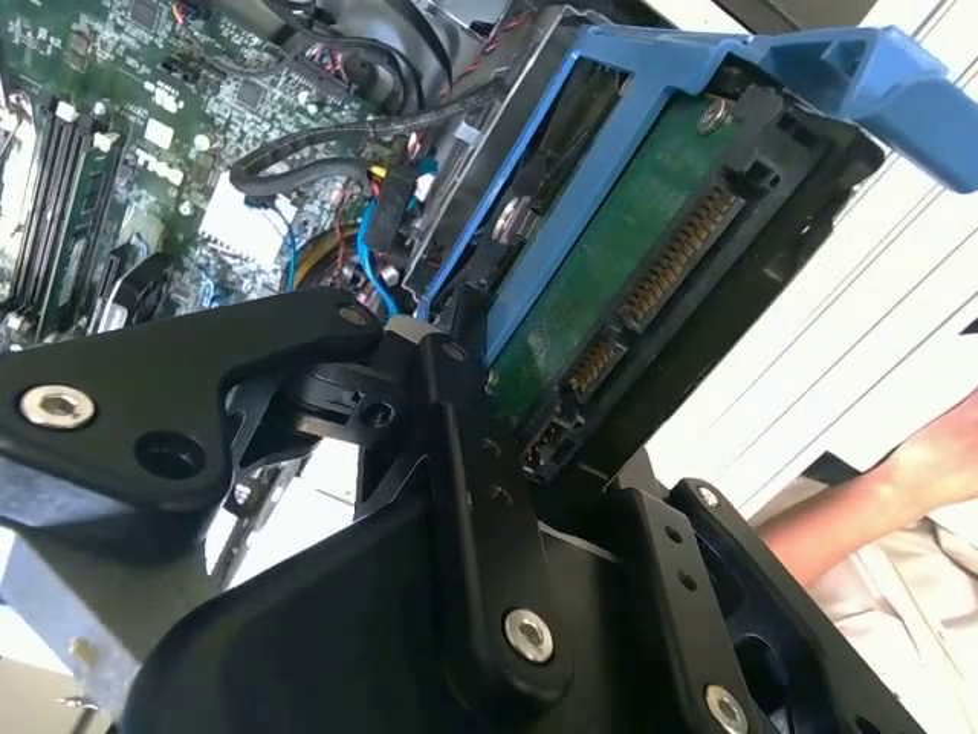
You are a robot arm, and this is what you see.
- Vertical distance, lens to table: 34.8 cm
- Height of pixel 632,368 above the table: 26.3 cm
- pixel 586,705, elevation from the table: 31.1 cm
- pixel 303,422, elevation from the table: 26.5 cm
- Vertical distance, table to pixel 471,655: 31.2 cm
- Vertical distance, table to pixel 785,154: 26.2 cm
